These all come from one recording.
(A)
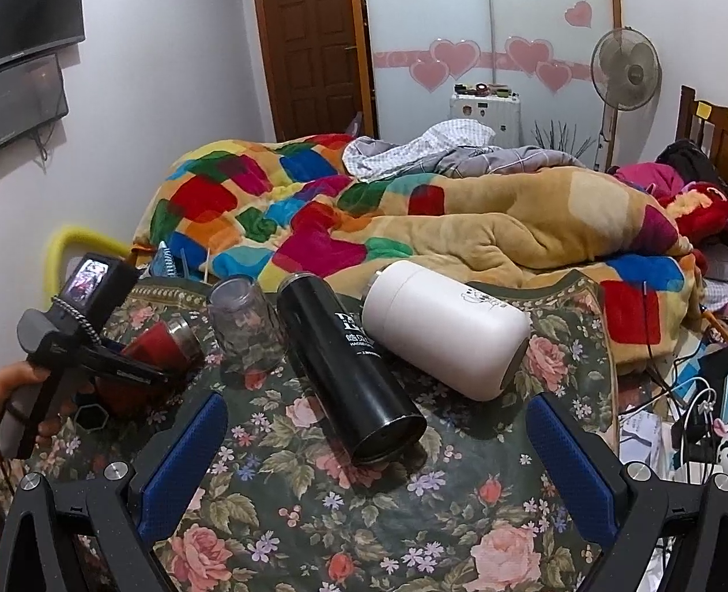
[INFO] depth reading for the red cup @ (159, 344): 0.33 m
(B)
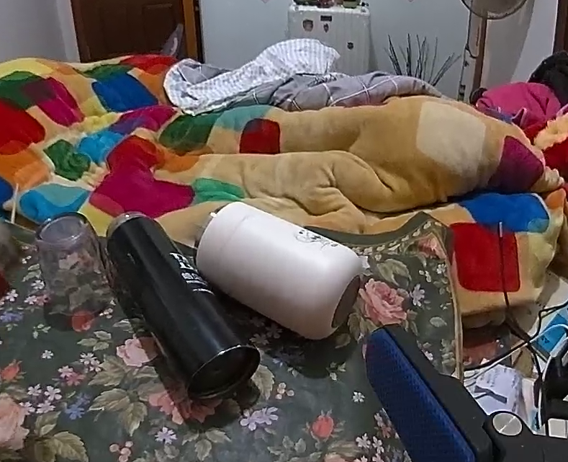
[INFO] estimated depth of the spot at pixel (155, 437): 0.31 m
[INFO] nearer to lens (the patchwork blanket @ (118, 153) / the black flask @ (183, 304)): The black flask
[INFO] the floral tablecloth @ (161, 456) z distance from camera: 0.30 m
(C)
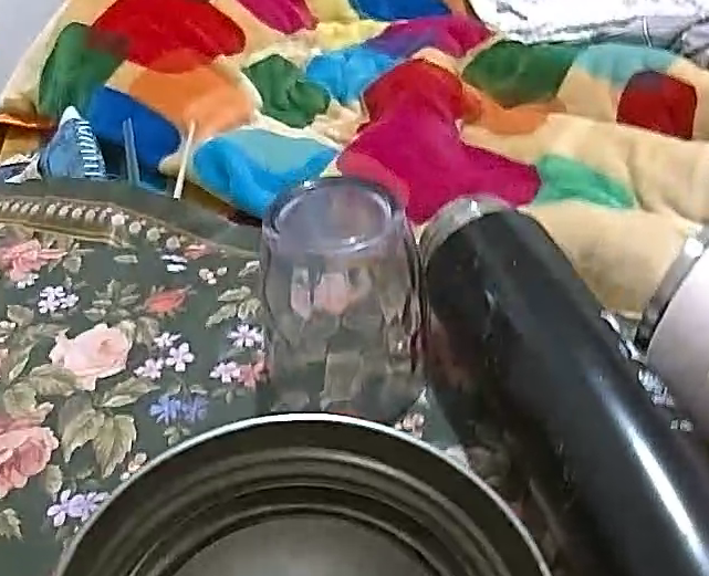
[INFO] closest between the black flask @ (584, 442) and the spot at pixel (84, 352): The black flask @ (584, 442)
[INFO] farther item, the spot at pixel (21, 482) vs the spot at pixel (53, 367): The spot at pixel (53, 367)
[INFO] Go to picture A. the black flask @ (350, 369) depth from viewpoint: 0.27 m
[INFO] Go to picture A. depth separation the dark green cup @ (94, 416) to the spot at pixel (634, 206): 0.21 m
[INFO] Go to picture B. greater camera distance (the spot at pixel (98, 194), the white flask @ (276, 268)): The spot at pixel (98, 194)
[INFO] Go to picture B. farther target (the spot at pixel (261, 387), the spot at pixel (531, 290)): The spot at pixel (531, 290)
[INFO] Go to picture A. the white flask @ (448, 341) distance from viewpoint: 0.27 m
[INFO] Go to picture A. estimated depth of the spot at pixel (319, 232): 0.69 m
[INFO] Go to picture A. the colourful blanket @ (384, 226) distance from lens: 0.72 m
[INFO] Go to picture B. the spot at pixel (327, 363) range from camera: 0.38 m
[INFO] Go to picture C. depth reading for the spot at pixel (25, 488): 0.28 m
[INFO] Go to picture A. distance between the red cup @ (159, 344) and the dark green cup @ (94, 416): 0.12 m
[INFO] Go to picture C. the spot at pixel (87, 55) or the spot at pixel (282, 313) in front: The spot at pixel (282, 313)
